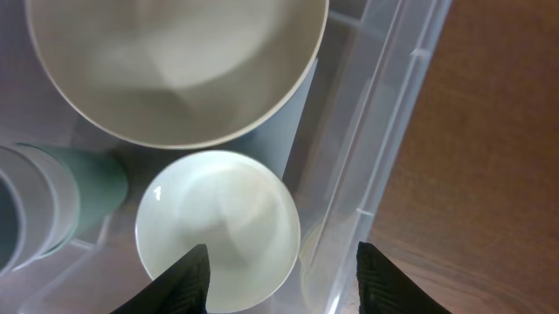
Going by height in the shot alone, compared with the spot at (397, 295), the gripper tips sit higher.
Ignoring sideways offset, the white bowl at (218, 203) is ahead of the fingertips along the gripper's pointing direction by 14 centimeters.
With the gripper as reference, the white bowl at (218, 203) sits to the left.
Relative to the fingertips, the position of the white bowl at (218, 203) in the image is higher.
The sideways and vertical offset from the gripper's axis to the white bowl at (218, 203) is 5 centimeters left and 7 centimeters down.
